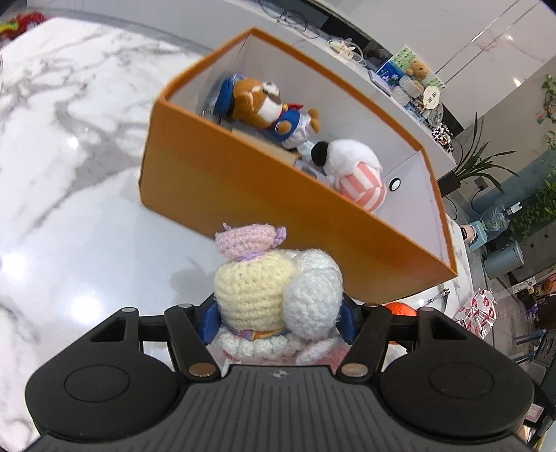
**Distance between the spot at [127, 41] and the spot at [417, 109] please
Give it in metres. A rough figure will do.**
Around 1.49 m.

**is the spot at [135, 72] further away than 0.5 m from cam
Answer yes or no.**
No.

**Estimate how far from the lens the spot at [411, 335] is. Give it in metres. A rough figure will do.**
Around 0.09 m.

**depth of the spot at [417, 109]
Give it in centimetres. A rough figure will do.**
Around 125 cm.

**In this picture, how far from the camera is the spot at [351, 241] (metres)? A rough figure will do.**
Around 0.19 m.

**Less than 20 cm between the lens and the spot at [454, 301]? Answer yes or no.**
No.

